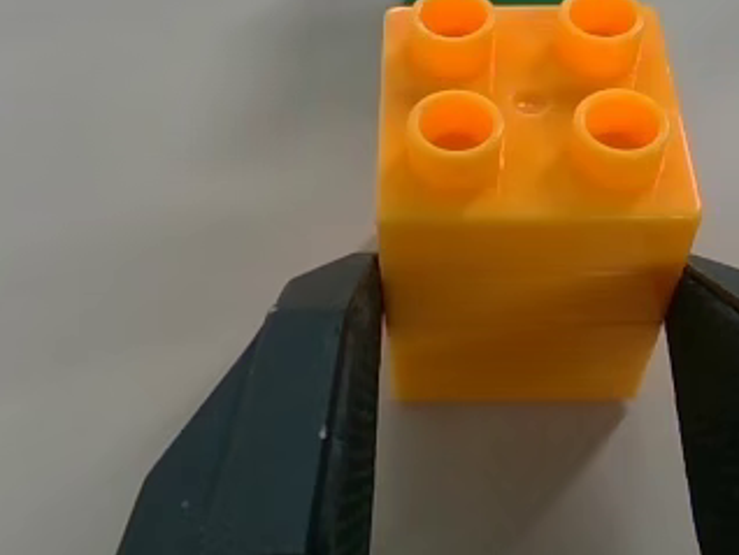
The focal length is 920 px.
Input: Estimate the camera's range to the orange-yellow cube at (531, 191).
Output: 88 mm.
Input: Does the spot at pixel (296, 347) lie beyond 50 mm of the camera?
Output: Yes.
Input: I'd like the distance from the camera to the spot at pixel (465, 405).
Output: About 106 mm from the camera.
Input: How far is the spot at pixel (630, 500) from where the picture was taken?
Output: Roughly 99 mm.
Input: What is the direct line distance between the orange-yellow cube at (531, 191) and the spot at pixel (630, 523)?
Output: Somewhere around 39 mm.
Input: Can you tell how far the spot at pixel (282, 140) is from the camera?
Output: It's 139 mm away.
